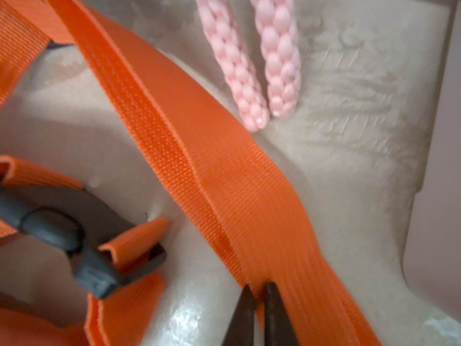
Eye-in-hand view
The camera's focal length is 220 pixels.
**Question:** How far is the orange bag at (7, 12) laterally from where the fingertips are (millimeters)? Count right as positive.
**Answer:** -112

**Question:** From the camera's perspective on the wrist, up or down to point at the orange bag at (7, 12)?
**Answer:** up

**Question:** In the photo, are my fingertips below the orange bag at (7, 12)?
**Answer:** yes

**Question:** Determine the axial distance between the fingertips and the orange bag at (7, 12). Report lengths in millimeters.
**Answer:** 53

